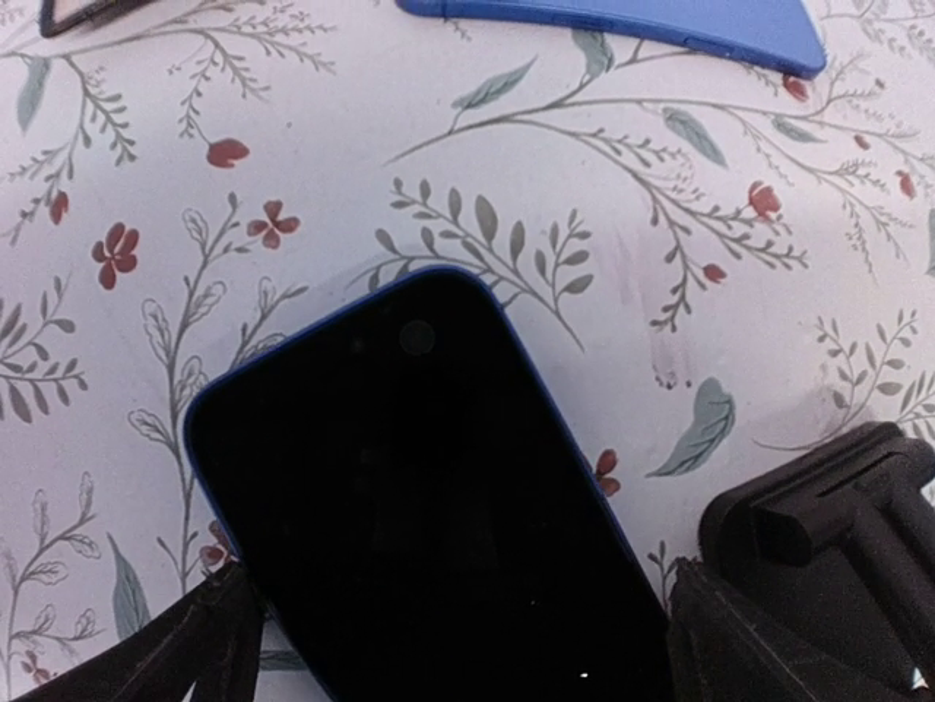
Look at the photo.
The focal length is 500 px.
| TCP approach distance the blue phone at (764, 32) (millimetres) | 91 |
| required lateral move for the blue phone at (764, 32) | right |
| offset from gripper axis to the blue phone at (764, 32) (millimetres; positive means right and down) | (98, -127) |
